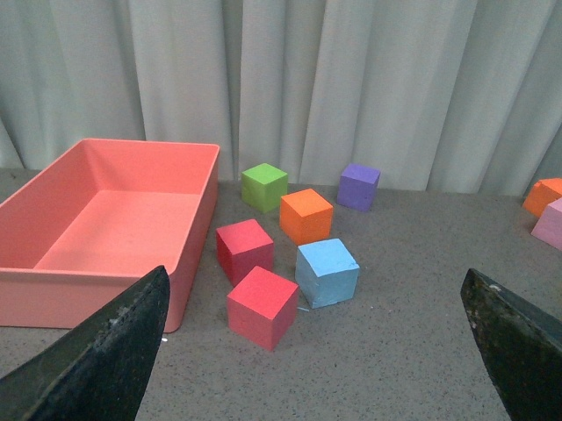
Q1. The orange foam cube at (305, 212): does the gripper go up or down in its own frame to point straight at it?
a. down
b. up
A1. a

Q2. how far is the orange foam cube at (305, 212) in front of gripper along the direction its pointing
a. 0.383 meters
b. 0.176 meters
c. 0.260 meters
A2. a

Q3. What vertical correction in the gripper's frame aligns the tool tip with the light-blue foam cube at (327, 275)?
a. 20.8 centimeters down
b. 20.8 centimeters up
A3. a

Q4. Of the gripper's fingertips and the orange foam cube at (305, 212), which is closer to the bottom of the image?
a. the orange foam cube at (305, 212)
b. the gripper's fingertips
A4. b

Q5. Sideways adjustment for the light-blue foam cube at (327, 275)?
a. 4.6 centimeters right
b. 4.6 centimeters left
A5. a

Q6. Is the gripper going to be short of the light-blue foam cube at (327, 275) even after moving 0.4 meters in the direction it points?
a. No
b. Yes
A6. a

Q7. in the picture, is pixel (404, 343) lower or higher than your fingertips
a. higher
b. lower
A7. b

